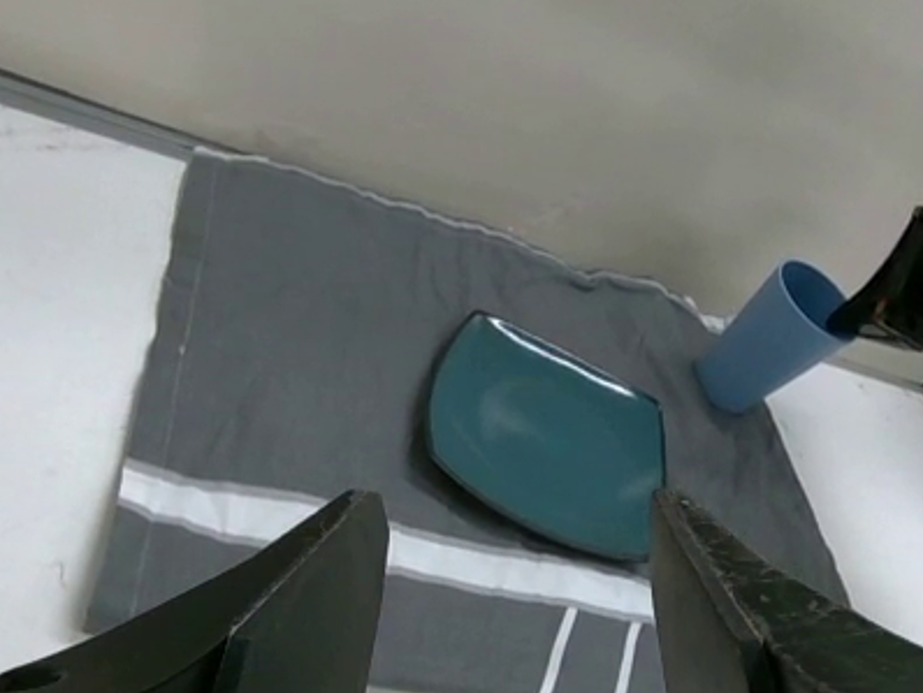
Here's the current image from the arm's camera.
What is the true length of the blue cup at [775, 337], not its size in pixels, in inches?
I'd guess 5.6 inches.

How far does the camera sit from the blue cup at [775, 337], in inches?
Roughly 28.8 inches.

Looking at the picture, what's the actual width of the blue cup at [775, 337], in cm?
That'd be about 7.0 centimetres.

